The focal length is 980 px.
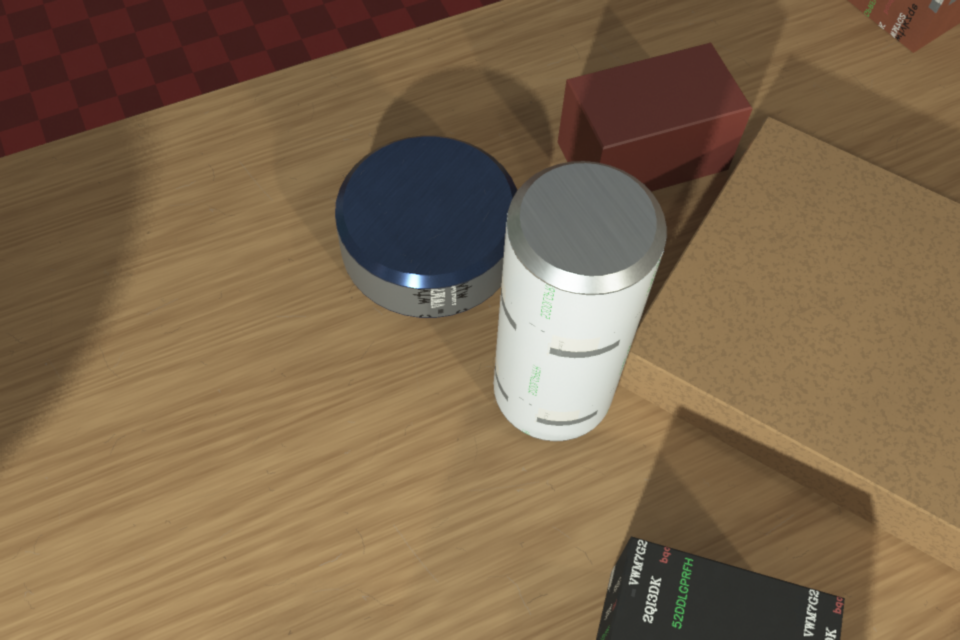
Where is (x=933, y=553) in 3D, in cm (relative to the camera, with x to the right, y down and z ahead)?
(18.6, 9.6, 40.1)

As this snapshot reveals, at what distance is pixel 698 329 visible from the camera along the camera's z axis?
417 millimetres

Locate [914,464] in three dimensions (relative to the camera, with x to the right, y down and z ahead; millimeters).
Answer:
(174, 58, 390)

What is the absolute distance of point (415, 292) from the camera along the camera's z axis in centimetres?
42.9

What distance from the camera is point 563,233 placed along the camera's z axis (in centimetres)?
31.7

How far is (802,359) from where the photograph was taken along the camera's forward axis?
1.350 feet

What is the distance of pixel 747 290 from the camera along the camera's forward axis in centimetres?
42.7

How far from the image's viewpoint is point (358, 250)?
431mm

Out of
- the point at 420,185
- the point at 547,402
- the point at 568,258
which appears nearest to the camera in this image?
the point at 568,258

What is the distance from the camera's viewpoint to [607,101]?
17.98 inches

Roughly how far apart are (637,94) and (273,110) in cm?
19.0

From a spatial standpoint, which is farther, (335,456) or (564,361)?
(335,456)

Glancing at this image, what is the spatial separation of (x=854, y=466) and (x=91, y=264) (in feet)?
1.156

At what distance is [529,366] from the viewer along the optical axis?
368 mm

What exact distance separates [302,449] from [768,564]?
20.1 cm

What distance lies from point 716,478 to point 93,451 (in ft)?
0.878

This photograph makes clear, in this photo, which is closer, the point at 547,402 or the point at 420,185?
the point at 547,402

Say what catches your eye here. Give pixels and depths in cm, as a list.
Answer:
- can (425, 225): 43.7 cm
